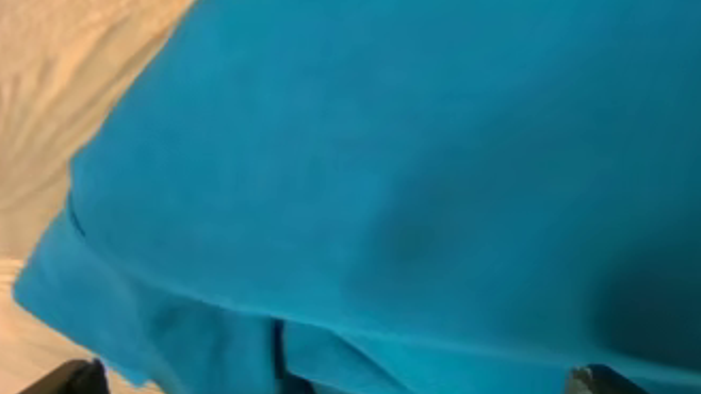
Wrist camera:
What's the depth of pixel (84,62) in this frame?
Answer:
348 millimeters
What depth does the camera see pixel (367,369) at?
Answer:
214 millimeters
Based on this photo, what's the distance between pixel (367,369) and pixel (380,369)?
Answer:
6 millimeters
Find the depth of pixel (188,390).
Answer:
257 millimeters
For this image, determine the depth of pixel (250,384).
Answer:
246 millimeters
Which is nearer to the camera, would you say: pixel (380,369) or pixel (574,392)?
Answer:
pixel (574,392)
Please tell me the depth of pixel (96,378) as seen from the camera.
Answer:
93 millimeters
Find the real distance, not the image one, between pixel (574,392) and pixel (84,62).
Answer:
318 millimeters
